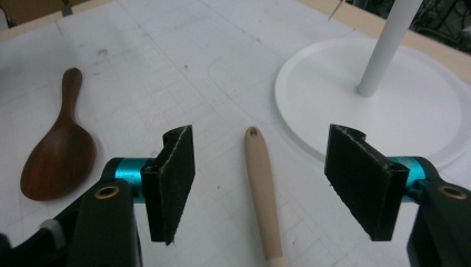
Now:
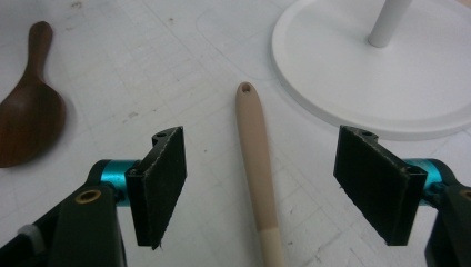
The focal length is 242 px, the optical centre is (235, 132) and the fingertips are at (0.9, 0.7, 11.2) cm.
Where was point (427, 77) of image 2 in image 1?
[407, 123]
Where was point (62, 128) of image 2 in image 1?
[92, 165]
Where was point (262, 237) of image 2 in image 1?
[269, 265]
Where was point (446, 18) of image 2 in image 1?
[422, 71]
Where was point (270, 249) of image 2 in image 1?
out of view
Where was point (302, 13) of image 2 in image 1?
[301, 64]
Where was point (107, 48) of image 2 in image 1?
[130, 92]
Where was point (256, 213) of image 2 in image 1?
[263, 241]
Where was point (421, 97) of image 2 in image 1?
[403, 140]
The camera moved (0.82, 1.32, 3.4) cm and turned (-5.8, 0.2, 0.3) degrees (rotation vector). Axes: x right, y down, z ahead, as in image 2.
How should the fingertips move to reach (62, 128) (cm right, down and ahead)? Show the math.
In image 1: (92, 165)
Lens distortion: small
Without the rotation = (92, 165) rotated by (5.8, -0.2, -0.3) degrees = (92, 141)
Parallax in x = 92 - 62 = 30 px
Pixels from centre = 92 - 235 = -143 px
Depth = (focal length · move right - pixels from centre · move ahead) / parallax = (242 · 0.82 - (-143) · 3.4) / 30 = (198.44 - (-486.2)) / 30 = 684.64 / 30 = 22.8 cm
Right of the camera ≈ -16.5 cm
Down from the camera ≈ -0.4 cm
From the fingertips = (right, down, depth) - fingertips = (-16.5, -0.4, 22.8) - (0.9, 0.7, 11.2) = (-17.4, -1.1, 11.6) cm
Between the fingers? no
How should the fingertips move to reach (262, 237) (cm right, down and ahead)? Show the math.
In image 1: (269, 265)
Lens distortion: small
Without the rotation = (269, 265) rotated by (5.8, -0.2, -0.3) degrees = (267, 234)
Parallax in x = 267 - 262 = 5 px, too small to triangulate
Estimated depth ≈ 15.0 cm
Right of the camera = (x - centre x) · depth / focal length = (262 - 235) · 15.0 / 242 = 1.7 cm
Down from the camera = (y - centre y) · depth / focal length = (237 - 132) · 15.0 / 242 = 6.5 cm
From the fingertips = (right, down, depth) - fingertips = (1.7, 6.5, 15.0) - (0.9, 0.7, 11.2) = (0.8, 5.8, 3.8) cm
Between the fingers? no
